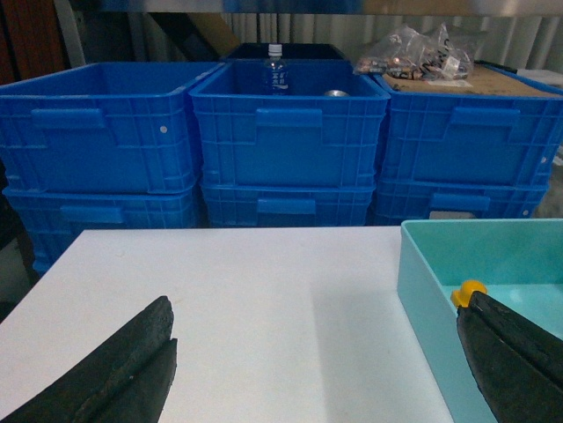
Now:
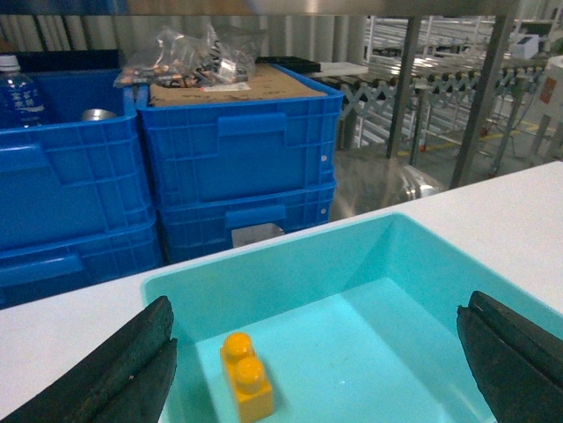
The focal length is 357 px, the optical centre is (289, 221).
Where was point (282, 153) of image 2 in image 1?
[502, 148]
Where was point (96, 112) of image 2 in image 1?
[335, 93]
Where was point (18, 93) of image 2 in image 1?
[277, 73]
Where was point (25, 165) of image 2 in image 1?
[309, 123]
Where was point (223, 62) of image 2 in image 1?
[449, 59]
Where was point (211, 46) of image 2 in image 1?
[441, 44]
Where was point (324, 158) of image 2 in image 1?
[543, 159]
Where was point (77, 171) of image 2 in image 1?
[337, 134]
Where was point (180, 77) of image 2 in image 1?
[409, 70]
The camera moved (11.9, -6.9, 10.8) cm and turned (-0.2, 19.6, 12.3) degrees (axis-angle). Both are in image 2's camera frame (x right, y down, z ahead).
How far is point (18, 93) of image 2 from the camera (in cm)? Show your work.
In image 1: (277, 73)
Lens distortion: small
With the camera's turn undone = (277, 73) rotated by (0.2, -19.6, -12.3) degrees = (113, 78)
Shift in x = 113 - 18 = 95 px
Pixels from centre = 113 - 289 = -176 px
Depth = (focal length · move right - pixels from centre · move ahead) / shift = (357 · 11.9 - (-176) · 10.8) / 95 = (4248.3 - (-1900.8)) / 95 = 6149.1 / 95 = 64.7 cm
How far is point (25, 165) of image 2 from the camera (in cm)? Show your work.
In image 1: (309, 123)
Lens distortion: small
With the camera's turn undone = (309, 123) rotated by (0.2, -19.6, -12.3) degrees = (162, 128)
Shift in x = 162 - 25 = 137 px
Pixels from centre = 162 - 289 = -127 px
Depth = (focal length · move right - pixels from centre · move ahead) / shift = (357 · 11.9 - (-127) · 10.8) / 137 = (4248.3 - (-1371.6)) / 137 = 5619.9 / 137 = 41.0 cm
